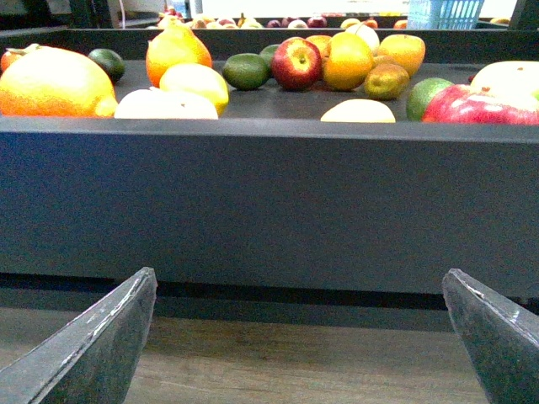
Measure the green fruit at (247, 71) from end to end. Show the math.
Actual span ≈ 7.6 cm
Opposite edges: (222, 71), (269, 71)
Span in the image = 269 − 222 = 47 px
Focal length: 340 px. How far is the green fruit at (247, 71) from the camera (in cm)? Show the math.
Distance from the camera = focal length × actual span / span in the image = 340 × 7.6 / 47 = 55.0 cm
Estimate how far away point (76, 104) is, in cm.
27.6
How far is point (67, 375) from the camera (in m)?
0.06
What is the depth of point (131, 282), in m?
0.09
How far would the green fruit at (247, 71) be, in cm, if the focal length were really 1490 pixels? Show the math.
Distance from the camera = focal length × actual span / span in the image = 1490 × 7.6 / 47 = 240.9 cm
